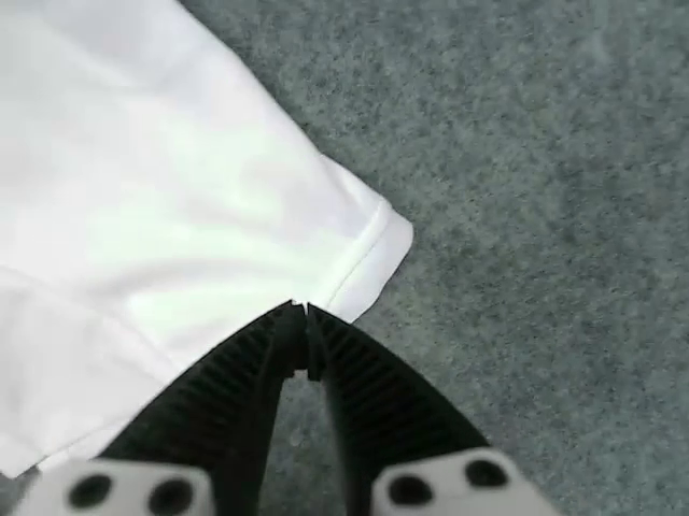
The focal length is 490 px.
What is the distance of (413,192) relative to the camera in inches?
8.94

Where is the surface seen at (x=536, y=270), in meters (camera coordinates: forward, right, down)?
(0.249, 0.101, 0.010)

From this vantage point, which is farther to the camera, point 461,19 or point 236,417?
point 461,19

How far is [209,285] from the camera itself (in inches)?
8.89

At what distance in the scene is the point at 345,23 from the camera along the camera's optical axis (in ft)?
0.662

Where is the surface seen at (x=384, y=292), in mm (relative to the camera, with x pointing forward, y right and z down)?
(241, 23, 21)

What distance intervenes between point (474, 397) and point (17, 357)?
22.7 cm

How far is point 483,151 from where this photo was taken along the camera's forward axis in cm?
22.6

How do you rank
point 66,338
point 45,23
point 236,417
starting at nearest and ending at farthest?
point 236,417
point 45,23
point 66,338

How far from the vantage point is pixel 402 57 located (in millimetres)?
209

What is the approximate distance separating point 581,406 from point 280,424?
17.3 centimetres

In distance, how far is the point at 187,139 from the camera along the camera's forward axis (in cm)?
20.6

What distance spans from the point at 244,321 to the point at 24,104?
12.8cm

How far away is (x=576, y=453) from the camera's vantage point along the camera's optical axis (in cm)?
29.4

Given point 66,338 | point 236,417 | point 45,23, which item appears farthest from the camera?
point 66,338

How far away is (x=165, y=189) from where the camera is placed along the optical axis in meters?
0.210

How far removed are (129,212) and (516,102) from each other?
0.177m

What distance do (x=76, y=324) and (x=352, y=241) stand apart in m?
0.131

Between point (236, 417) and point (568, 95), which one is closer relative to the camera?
point (236, 417)

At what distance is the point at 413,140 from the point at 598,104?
0.089m

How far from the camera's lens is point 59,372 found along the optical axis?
0.228 metres

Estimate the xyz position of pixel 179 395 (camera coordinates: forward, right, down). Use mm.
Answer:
(96, -31, 29)
